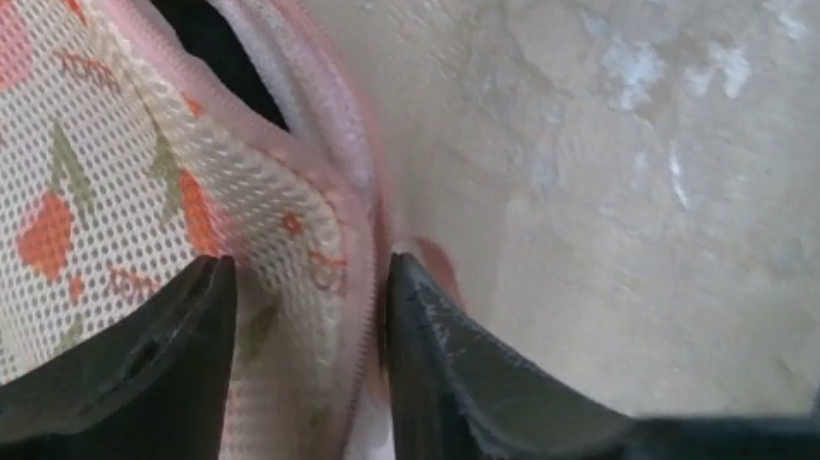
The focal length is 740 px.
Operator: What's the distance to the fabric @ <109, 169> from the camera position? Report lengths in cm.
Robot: 16.4 cm
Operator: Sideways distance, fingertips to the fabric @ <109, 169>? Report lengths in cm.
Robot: left by 4.5 cm
